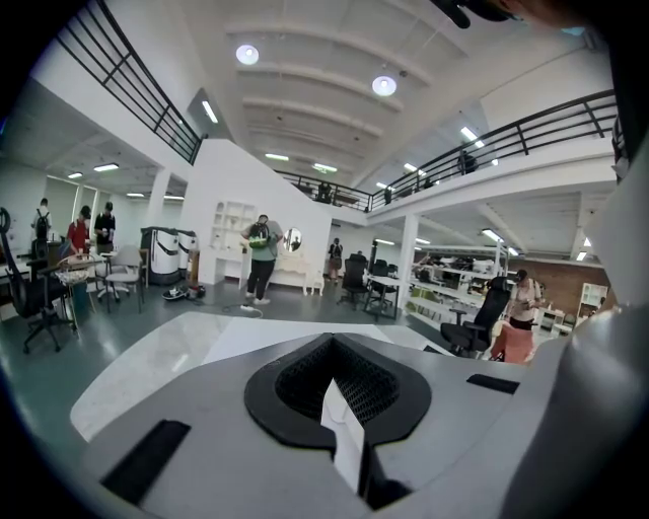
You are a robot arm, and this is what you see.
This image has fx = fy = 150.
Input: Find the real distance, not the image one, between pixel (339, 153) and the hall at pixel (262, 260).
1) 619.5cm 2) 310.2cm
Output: 1)
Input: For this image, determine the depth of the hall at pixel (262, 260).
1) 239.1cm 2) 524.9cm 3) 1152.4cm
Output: 1)
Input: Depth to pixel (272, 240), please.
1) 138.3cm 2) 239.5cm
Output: 2)
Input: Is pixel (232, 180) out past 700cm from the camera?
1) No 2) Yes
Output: 1)
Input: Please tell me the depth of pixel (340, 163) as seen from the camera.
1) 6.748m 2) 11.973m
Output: 1)
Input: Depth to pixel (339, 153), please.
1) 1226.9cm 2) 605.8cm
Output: 2)
